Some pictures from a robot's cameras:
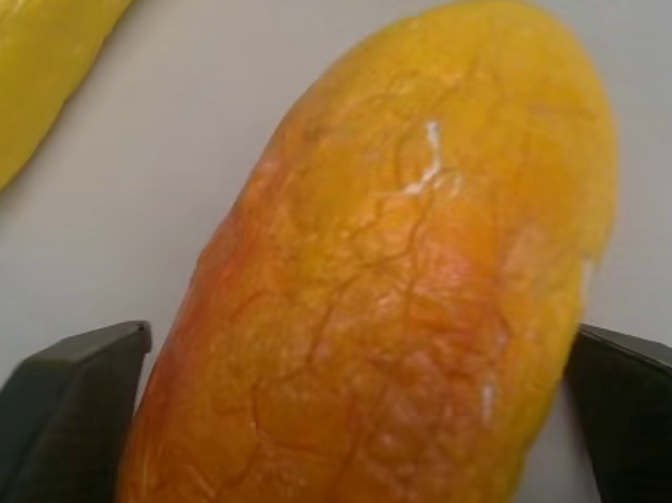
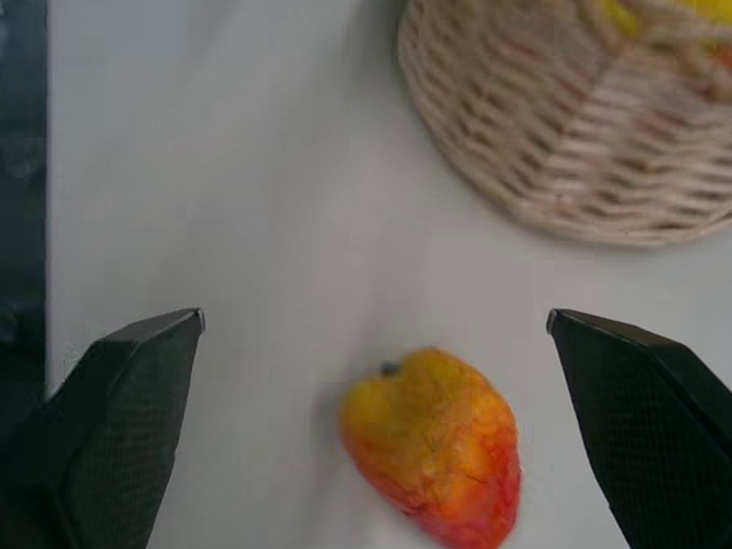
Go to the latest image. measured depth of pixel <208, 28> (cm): 24.9
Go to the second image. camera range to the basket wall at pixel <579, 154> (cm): 19.0
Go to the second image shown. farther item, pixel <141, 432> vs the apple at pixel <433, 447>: apple at pixel <433, 447>
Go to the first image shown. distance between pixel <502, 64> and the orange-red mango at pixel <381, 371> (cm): 3.7
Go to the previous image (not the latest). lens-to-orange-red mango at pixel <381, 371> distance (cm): 5.8
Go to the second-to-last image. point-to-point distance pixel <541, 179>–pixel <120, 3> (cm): 9.3
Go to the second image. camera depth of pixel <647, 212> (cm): 20.2
